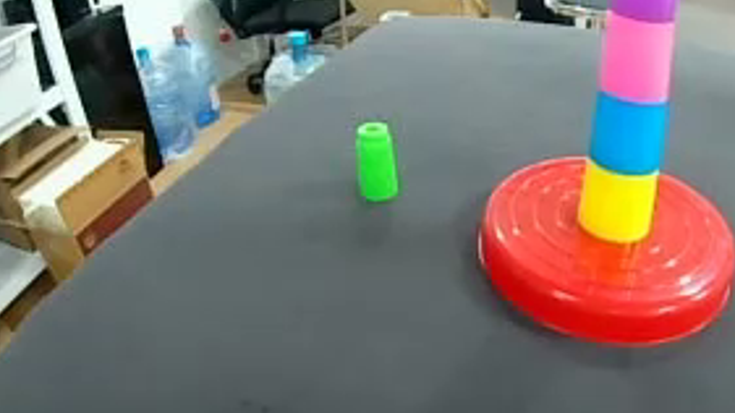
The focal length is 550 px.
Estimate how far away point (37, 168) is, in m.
1.291
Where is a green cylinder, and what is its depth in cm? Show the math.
Pixel: (375, 155)
Edge pixels: (376, 121), (376, 199)
Size in pixels = 199 − 121 = 78 px
Real size ≈ 6.1 cm
Depth = focal length × real size ÷ size in pixels = 550 × 6.1 ÷ 78 = 43.0 cm
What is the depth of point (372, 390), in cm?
28.1
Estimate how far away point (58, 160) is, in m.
1.335
